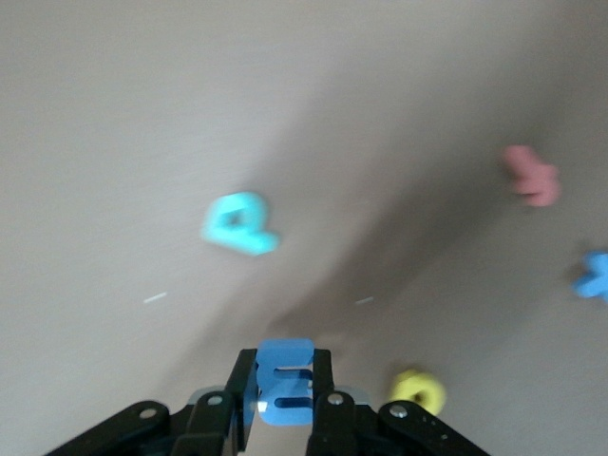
> The spot at <116, 438> and the spot at <430, 370>: which of them is farther from the lens? Answer in a sentence.
Comparing the spot at <116, 438> with the spot at <430, 370>, the object at greater depth is the spot at <430, 370>.
> what is distance of the yellow letter at pixel <417, 389> to the camera
In inches, please. Answer in a sentence.
From where the picture was taken, the yellow letter at pixel <417, 389> is about 7.8 inches away.
> Tell me how far into the scene the spot at <530, 378> sits, measured from the camera. In inches, please. Answer in a sentence.
The spot at <530, 378> has a depth from the camera of 8.0 inches.
> What's the depth to the spot at <138, 294> in inches? Answer in a sentence.
The distance between the lens and the spot at <138, 294> is 7.6 inches.
> The spot at <296, 401> or the spot at <339, 33>: which one is nearer the camera? Answer in a sentence.
Between the spot at <296, 401> and the spot at <339, 33>, the one closer to the camera is the spot at <296, 401>.
